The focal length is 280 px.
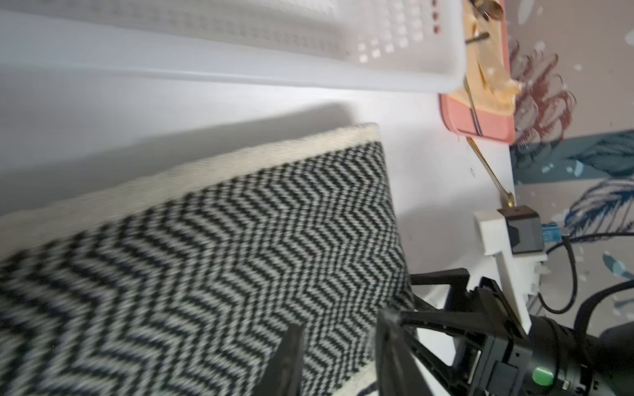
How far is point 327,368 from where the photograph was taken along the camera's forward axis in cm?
23.5

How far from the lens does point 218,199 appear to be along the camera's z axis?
185 millimetres

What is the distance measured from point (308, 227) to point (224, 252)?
62 millimetres

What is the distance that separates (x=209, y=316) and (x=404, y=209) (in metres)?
0.229

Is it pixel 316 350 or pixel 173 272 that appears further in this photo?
pixel 316 350

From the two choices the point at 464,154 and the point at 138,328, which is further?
the point at 464,154

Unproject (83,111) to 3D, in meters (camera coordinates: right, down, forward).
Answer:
(-0.125, -0.044, 0.160)

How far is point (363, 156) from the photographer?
240mm

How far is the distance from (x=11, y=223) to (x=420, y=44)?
278mm

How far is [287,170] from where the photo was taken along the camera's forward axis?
0.209 metres

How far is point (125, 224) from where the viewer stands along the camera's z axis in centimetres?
16.0

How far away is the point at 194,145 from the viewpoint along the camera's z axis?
0.192m

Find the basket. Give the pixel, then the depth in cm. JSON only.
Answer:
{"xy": [244, 71], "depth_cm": 11.1}

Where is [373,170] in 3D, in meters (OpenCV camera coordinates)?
(0.051, -0.023, 0.244)

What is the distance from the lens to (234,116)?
0.209 meters

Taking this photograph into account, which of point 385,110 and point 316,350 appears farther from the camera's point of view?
point 385,110

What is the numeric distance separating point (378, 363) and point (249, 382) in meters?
0.141

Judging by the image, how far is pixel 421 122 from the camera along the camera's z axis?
35.6 cm
